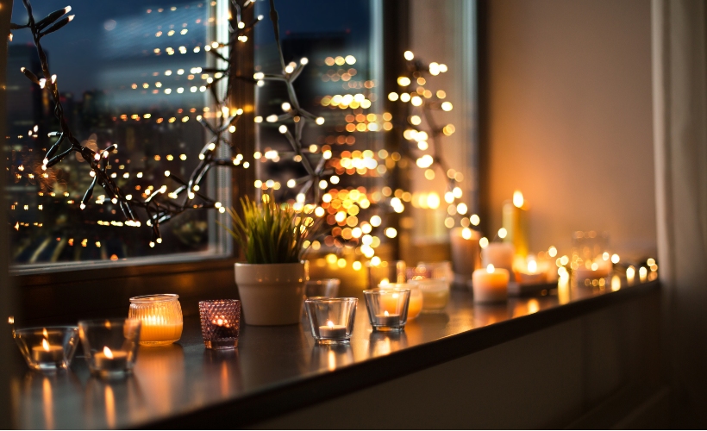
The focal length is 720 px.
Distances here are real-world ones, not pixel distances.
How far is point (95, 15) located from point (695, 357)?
6.41ft

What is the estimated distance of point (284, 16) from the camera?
6.75ft

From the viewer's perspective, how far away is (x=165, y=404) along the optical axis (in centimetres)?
84

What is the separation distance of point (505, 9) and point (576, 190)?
2.57ft

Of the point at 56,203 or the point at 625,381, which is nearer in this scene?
the point at 56,203

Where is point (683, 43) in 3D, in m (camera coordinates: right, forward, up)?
(1.01, 2.21, 0.52)

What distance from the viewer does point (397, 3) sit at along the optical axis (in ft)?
7.86

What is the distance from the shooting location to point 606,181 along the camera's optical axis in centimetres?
264

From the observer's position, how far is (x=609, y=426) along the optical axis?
187 centimetres

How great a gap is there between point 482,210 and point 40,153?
6.26 feet

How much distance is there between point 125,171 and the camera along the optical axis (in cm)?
154

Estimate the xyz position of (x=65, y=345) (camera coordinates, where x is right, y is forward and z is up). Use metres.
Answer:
(-0.41, 1.04, -0.19)

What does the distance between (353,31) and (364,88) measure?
0.19m

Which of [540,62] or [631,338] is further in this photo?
[540,62]

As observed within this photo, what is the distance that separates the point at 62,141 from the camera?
1332 mm

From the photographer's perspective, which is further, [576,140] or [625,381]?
[576,140]

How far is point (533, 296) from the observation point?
1.98 meters

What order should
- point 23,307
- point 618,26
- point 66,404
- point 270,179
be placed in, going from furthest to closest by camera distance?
point 618,26 > point 270,179 > point 23,307 > point 66,404

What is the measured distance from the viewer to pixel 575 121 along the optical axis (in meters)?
2.72

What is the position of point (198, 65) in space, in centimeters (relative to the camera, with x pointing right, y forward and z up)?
(-37, 174, 36)

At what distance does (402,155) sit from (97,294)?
3.98ft

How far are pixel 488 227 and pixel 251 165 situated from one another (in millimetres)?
1390

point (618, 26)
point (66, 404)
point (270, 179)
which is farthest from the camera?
point (618, 26)
